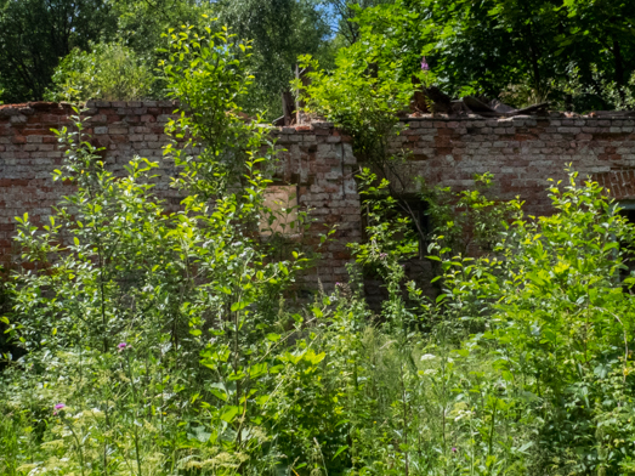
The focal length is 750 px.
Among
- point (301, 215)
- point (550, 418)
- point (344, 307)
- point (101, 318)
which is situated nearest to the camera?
point (550, 418)

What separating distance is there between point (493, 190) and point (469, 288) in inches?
120

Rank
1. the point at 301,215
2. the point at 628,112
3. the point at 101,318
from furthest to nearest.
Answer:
the point at 628,112 > the point at 301,215 > the point at 101,318

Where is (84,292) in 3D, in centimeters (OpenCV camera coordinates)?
(-160, 37, 516)

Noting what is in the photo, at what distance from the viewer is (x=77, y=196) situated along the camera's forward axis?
546 centimetres

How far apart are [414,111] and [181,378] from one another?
6585 millimetres

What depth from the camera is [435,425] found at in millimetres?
3059

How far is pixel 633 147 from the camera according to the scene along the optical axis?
30.4ft

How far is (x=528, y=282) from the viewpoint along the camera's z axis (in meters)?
3.60

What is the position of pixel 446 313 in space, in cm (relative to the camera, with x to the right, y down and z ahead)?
(127, 74, 738)

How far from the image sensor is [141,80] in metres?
12.5

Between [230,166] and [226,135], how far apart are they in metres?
0.28

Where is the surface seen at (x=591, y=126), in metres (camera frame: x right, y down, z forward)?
(3.39, -1.38, 9.22)

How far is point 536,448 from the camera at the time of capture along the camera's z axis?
2.96 m

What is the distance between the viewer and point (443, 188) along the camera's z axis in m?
8.71

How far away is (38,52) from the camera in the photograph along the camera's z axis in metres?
27.7

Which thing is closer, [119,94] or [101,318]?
[101,318]

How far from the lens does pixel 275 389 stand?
3.73m

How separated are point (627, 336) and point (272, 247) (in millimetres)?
4760

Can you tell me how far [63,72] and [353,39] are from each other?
12.0 meters

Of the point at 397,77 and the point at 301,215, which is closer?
the point at 301,215

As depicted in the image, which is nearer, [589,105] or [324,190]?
[324,190]

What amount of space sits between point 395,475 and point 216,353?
929 mm
